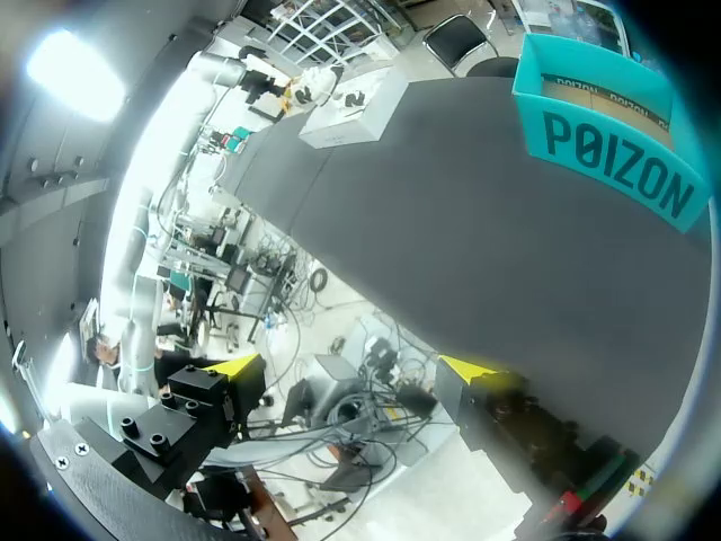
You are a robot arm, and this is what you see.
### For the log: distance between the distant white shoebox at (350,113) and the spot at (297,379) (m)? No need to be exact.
~1.83 meters

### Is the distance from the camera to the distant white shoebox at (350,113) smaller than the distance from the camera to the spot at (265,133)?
yes

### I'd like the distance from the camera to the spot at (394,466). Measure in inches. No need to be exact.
~28 inches

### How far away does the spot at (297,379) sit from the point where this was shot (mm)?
~1767 millimeters

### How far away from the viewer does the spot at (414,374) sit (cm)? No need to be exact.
~105 centimeters

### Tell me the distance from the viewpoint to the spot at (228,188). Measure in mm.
~1978 millimeters

